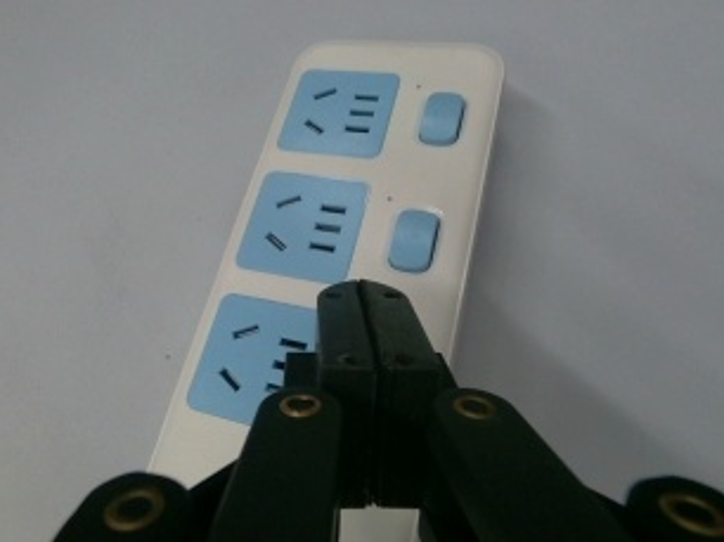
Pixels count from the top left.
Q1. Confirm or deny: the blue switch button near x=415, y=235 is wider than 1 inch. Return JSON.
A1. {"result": false}

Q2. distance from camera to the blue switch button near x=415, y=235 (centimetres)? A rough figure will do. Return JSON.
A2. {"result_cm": 14}

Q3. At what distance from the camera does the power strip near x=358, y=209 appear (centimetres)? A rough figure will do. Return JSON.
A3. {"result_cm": 15}

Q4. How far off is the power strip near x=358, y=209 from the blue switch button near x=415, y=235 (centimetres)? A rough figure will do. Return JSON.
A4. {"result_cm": 2}

